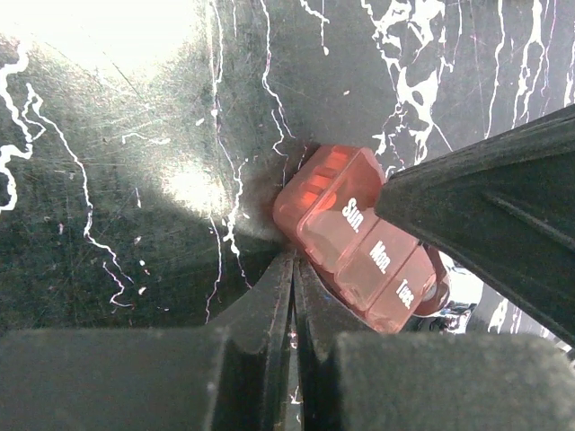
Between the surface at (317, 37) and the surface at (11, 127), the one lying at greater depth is the surface at (317, 37).
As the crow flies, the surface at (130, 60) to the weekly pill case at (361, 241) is 0.09 meters.
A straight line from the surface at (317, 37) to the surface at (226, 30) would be 0.03 meters long.
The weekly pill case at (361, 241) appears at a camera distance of 0.14 meters.
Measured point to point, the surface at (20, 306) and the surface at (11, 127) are 0.05 meters apart.
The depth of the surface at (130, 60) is 0.10 meters.
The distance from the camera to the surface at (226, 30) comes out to 0.12 meters.
